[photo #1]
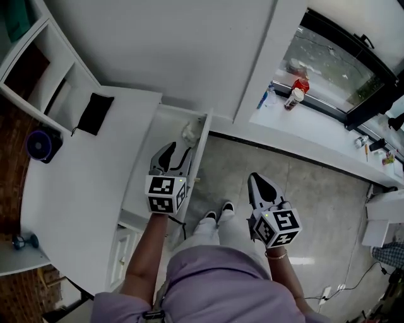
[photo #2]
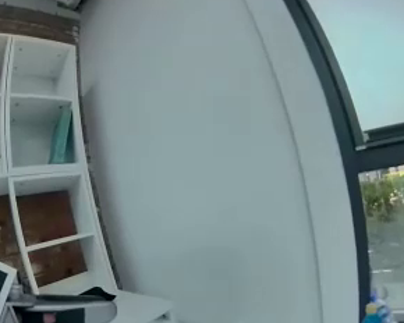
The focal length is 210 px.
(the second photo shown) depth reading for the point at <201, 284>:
654mm
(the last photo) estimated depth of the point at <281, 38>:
533mm
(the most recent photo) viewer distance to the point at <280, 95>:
545mm
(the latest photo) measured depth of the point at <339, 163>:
431mm
